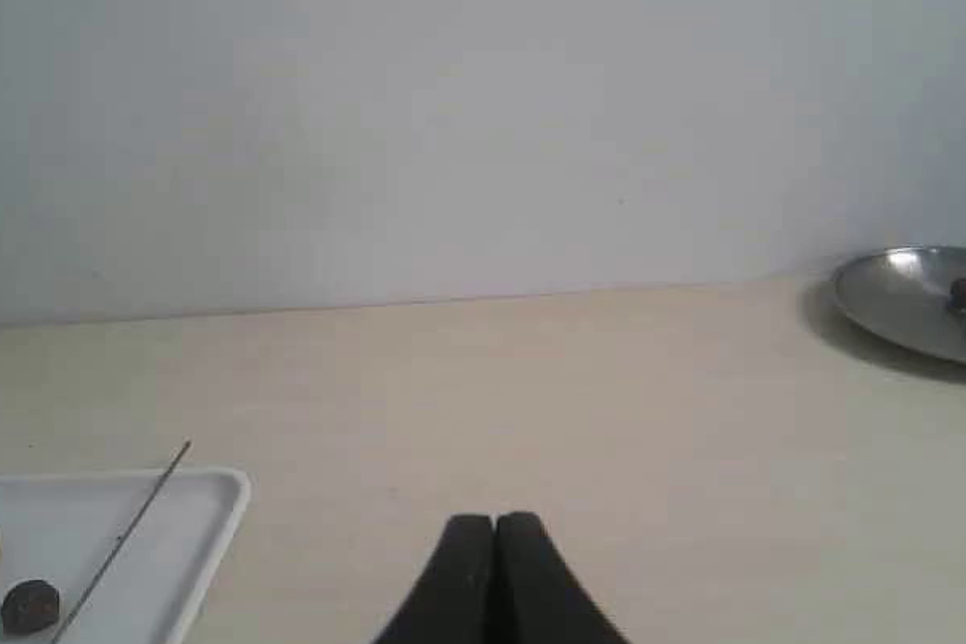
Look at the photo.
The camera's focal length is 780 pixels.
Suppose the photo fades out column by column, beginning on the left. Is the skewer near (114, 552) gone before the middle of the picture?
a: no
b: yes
b
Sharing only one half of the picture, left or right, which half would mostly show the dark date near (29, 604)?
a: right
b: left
b
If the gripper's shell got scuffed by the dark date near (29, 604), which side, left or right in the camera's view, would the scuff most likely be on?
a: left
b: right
a
